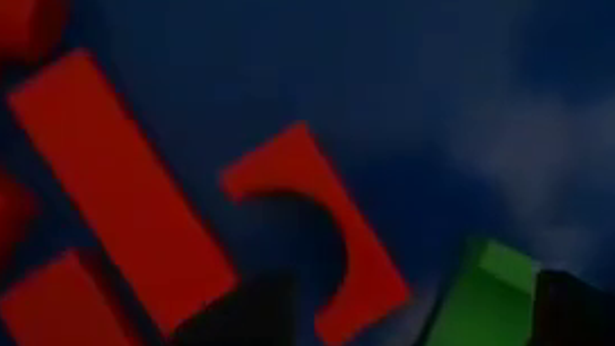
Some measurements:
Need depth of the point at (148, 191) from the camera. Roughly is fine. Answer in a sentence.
The range from the camera to the point at (148, 191) is 22 centimeters.

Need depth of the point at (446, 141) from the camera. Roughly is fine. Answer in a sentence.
The range from the camera to the point at (446, 141) is 24 centimeters.

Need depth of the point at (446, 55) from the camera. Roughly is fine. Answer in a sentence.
The range from the camera to the point at (446, 55) is 24 centimeters.

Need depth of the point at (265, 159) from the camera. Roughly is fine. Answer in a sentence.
The range from the camera to the point at (265, 159) is 21 centimeters.

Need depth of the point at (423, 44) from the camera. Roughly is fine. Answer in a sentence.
The range from the camera to the point at (423, 44) is 24 centimeters.

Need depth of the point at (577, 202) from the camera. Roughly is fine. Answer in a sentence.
The range from the camera to the point at (577, 202) is 24 centimeters.

